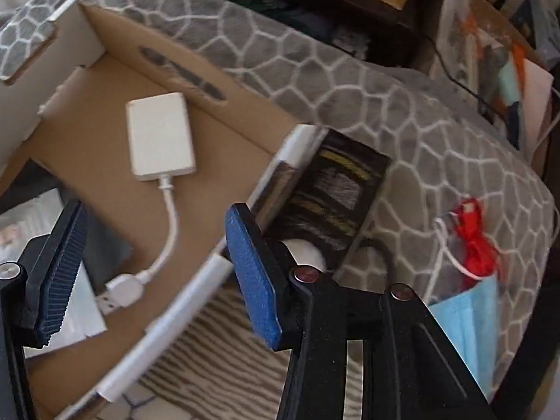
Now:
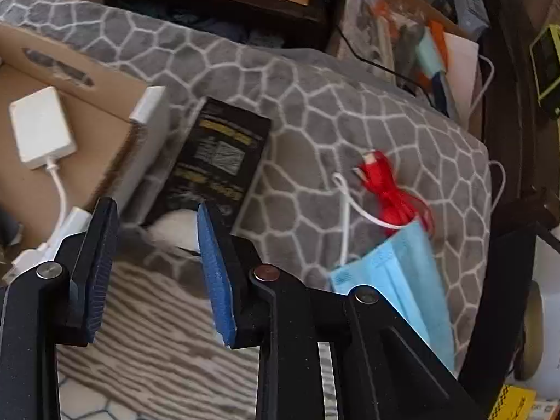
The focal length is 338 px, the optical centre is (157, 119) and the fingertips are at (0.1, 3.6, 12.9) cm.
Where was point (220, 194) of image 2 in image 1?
[334, 227]
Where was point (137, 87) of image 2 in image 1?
[271, 111]
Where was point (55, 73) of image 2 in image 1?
[173, 77]
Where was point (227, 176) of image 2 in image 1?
[343, 209]
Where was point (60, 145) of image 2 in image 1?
[182, 165]
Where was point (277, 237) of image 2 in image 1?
[377, 274]
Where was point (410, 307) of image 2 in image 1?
[471, 354]
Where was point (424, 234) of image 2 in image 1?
[496, 286]
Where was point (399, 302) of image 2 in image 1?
[464, 348]
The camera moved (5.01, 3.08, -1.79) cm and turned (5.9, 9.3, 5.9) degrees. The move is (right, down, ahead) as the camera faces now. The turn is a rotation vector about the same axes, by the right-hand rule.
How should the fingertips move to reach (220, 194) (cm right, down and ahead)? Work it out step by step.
Match in image 1: (334, 227)
Lens distortion: too large to triangulate
Depth by eye ≈ 19.4 cm
Right of the camera = (x − centre x) × depth ÷ focal length = (220 − 157) × 19.4 ÷ 338 = 3.6 cm
Down from the camera = (y − centre y) × depth ÷ focal length = (194 − 119) × 19.4 ÷ 338 = 4.3 cm
Offset = (right, down, depth) − fingertips = (3.6, 4.3, 19.4) − (0.1, 3.6, 12.9) = (3.5, 0.7, 6.5) cm
Between the fingers? no
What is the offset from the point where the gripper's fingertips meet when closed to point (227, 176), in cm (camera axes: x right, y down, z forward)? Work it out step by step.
Match in image 1: (343, 209)
Lens distortion: too large to triangulate
Depth by eye ≈ 20.0 cm
Right of the camera ≈ 4.3 cm
Down from the camera ≈ 3.4 cm
Offset = (right, down, depth) − fingertips = (4.3, 3.4, 20.0) − (0.1, 3.6, 12.9) = (4.2, -0.2, 7.1) cm
Between the fingers? no
